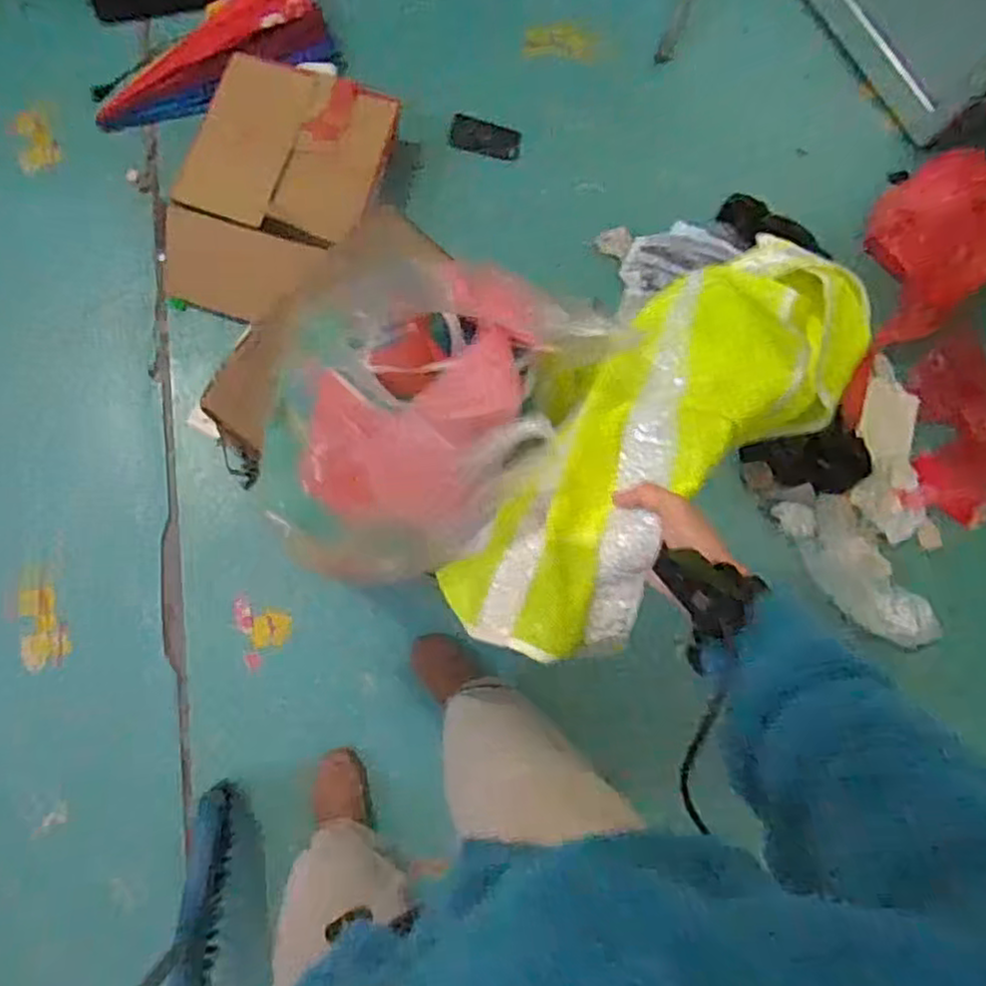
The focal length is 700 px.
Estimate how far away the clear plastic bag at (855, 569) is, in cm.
133.7
